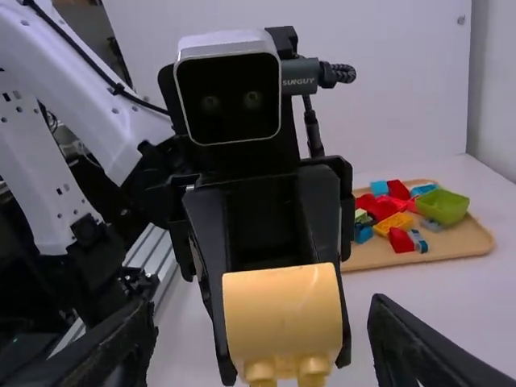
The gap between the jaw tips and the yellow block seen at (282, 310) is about 0.8 centimeters.
